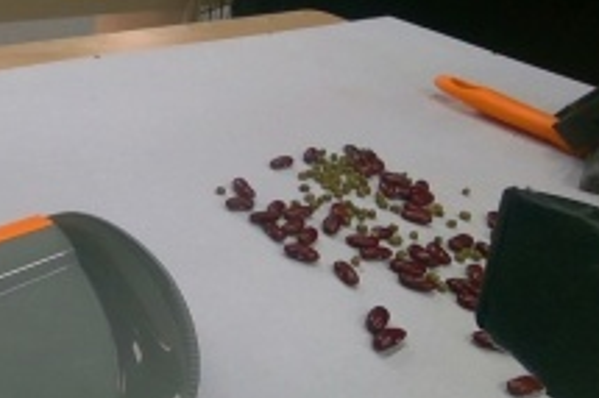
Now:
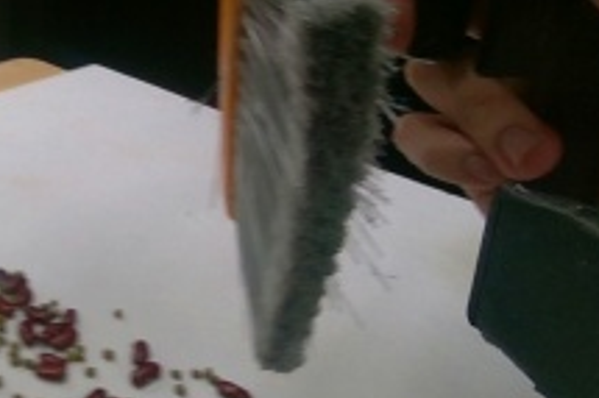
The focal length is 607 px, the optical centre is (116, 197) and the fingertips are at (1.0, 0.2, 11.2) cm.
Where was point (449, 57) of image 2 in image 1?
out of view
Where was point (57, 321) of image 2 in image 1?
[412, 186]
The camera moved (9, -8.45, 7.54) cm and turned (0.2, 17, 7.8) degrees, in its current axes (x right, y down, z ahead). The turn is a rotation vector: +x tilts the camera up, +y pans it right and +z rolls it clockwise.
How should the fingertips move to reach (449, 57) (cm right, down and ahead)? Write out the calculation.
Same point in image 1: out of view, so can't triangulate
Estimated depth: about 19.0 cm
Right of the camera = (x - centre x) * depth / focal length = (449 - 116) * 19.0 / 607 = 10.4 cm
Down from the camera = (y - centre y) * depth / focal length = (57 - 197) * 19.0 / 607 = -4.4 cm
From the fingertips = (right, down, depth) - fingertips = (10.4, -4.4, 19.0) - (1.0, 0.2, 11.2) = (9.4, -4.6, 7.8) cm
Is that point where the fingertips would close? no
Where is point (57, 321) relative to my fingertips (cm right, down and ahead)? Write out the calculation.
Same point in image 1: (412, 186)
Lens distortion: small
With the camera's turn undone = (412, 186) rotated by (-0.2, -17, -7.8) degrees = (209, 164)
Shift in y = 164 - 321 = -157 px
Pixels from centre = 164 - 197 = -33 px
Depth = (focal length * move down - pixels from centre * move ahead) / shift = (607 * (-8.45) - (-33) * 7.54) / (-157) = (-5129.15 - (-248.82)) / (-157) = -4880.33 / (-157) = 31.1 cm
Right of the camera = (x - centre x) * depth / focal length = (57 - 116) * 31.1 / 607 = -3.0 cm
Down from the camera = (y - centre y) * depth / focal length = (321 - 197) * 31.1 / 607 = 6.4 cm
From the fingertips = (right, down, depth) - fingertips = (-3.0, 6.4, 31.1) - (1.0, 0.2, 11.2) = (-4.0, 6.2, 19.9) cm
Is that point where the fingertips would close? no
